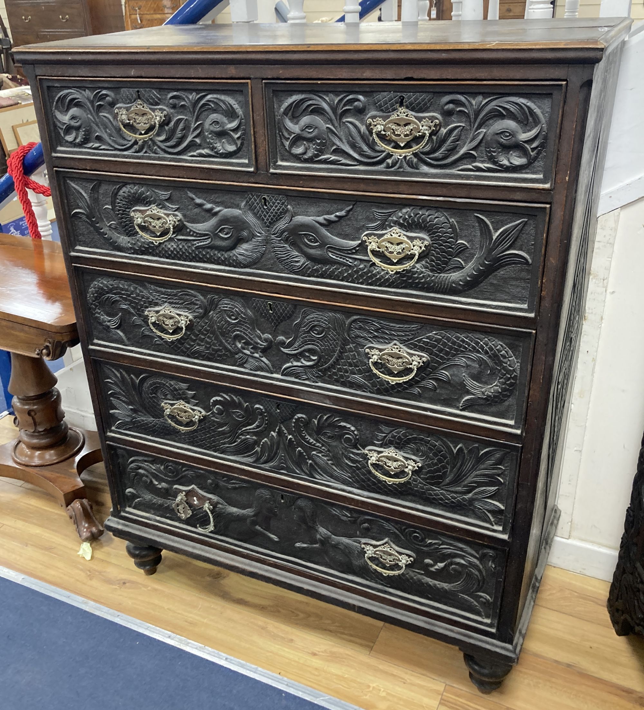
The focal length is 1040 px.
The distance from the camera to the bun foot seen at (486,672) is 7.0 ft.
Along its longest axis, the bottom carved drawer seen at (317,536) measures 2.8 ft.
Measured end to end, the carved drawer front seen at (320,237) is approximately 2.8 ft.
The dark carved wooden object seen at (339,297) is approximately 3.2 ft in width.
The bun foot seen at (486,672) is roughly 0.3 ft across.
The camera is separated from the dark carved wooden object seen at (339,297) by 6.3 ft.
